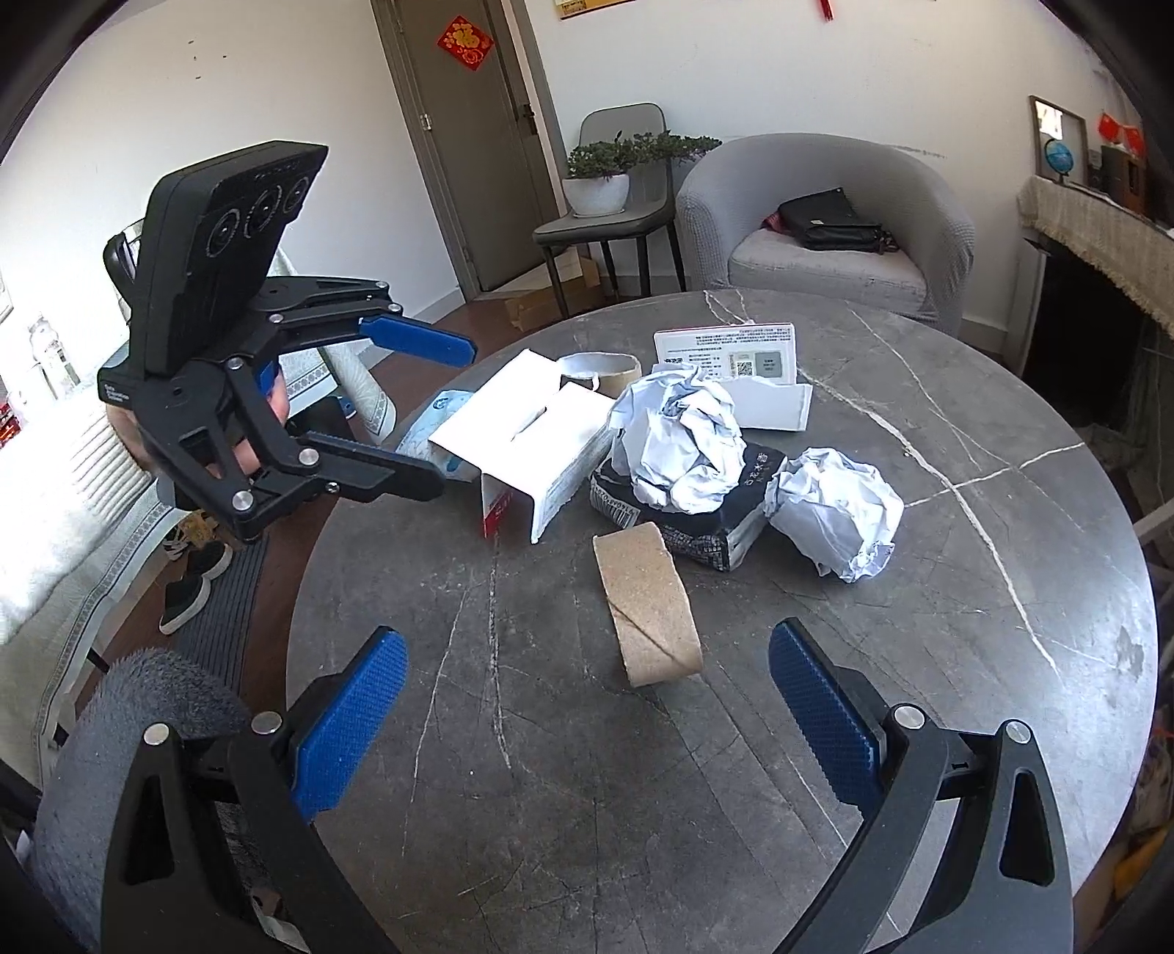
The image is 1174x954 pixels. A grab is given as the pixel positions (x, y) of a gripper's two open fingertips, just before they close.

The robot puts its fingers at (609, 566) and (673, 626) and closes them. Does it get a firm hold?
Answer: No

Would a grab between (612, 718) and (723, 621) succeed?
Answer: Yes

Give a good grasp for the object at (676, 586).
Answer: [[586, 646], [713, 609]]

